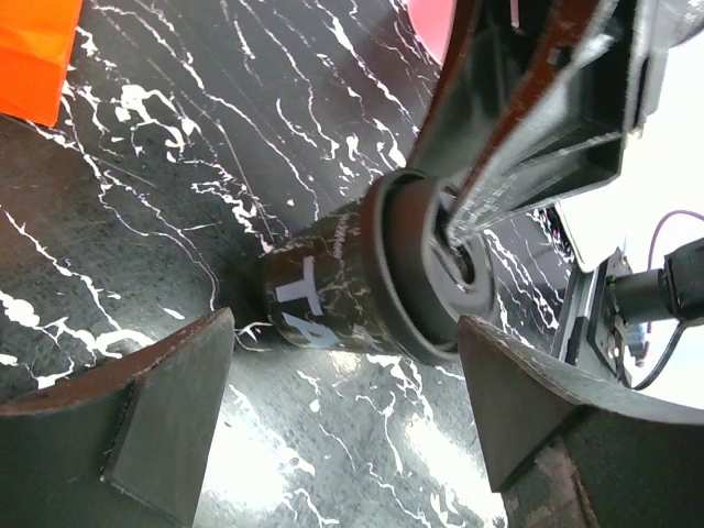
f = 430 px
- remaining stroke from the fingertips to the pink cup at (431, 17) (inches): 14.6
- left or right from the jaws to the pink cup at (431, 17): right
